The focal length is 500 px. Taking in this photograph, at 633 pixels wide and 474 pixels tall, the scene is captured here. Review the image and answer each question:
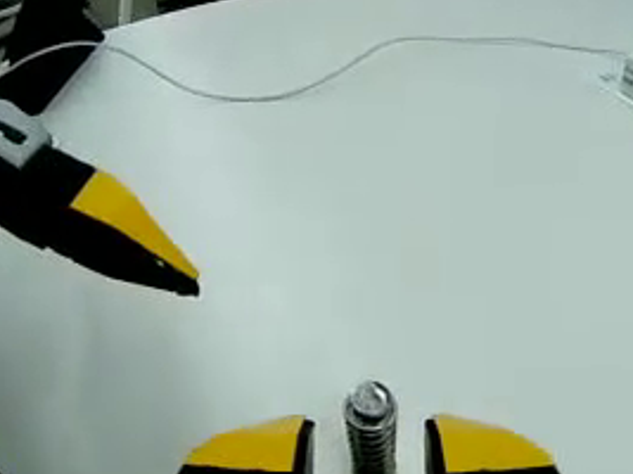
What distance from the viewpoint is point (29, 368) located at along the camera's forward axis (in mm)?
216

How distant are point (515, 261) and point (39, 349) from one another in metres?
0.252

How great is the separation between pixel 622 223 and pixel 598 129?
0.386 feet

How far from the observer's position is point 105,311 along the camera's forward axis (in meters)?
0.243

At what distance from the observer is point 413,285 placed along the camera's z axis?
242mm

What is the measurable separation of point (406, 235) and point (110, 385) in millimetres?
171

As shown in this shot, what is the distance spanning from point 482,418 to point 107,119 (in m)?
0.377

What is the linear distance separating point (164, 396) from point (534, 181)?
0.812 ft

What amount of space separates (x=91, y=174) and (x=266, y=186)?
17.0cm

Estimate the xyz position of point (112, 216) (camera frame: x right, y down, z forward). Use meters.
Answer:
(-0.062, -0.005, 0.143)

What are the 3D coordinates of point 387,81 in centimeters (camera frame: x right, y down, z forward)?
(6.1, -13.5, 41.6)

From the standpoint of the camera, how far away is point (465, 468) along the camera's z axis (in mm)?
83

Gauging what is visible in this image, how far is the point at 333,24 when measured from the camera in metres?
0.544

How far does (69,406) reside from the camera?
0.658 feet

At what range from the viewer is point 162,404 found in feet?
0.661

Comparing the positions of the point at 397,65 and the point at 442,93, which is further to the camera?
the point at 397,65

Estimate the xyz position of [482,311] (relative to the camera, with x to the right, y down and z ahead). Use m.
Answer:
(0.077, 0.036, 0.225)

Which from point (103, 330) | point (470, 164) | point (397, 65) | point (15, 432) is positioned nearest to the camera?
point (15, 432)

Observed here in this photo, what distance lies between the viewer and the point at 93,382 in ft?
0.690

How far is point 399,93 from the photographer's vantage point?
0.397 metres

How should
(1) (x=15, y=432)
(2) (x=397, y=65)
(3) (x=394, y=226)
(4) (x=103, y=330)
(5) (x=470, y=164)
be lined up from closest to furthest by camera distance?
(1) (x=15, y=432)
(4) (x=103, y=330)
(3) (x=394, y=226)
(5) (x=470, y=164)
(2) (x=397, y=65)

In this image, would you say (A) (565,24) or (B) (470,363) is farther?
(A) (565,24)

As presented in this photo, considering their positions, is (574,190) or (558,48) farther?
(558,48)
